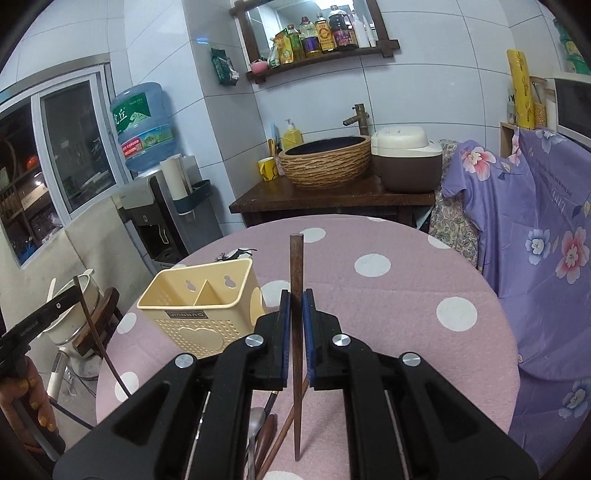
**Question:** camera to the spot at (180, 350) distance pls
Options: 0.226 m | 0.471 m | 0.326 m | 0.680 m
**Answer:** 0.326 m

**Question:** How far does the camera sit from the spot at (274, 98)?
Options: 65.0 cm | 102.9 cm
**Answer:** 102.9 cm

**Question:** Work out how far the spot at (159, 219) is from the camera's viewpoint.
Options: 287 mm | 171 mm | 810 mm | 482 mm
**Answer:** 810 mm

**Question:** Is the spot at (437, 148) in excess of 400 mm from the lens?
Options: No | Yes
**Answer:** Yes

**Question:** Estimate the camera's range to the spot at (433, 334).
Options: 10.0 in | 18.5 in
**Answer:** 10.0 in

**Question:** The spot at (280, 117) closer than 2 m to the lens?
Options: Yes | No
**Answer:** Yes

